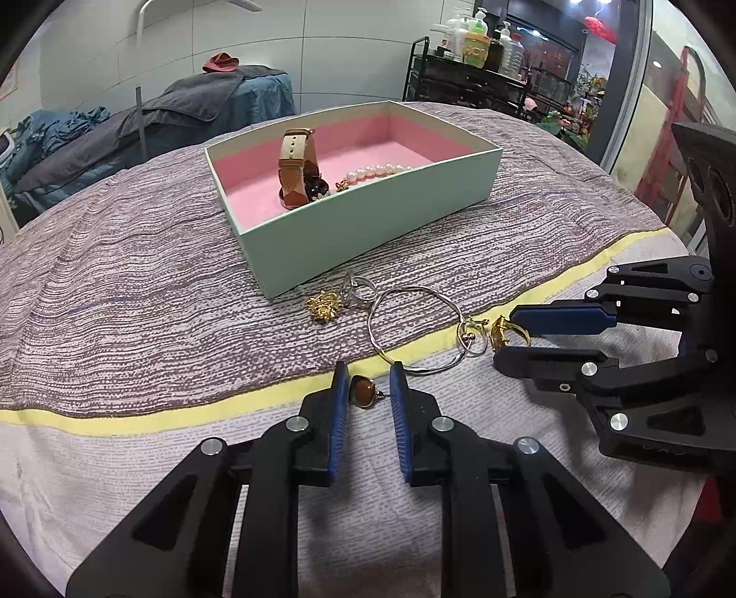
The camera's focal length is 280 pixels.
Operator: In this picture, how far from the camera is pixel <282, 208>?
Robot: Around 20 cm
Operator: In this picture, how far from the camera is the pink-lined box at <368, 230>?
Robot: Around 16 cm
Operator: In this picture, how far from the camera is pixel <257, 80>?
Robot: Around 64 cm
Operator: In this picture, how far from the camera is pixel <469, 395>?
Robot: Around 12 cm
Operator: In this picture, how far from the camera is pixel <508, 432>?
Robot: Around 10 cm
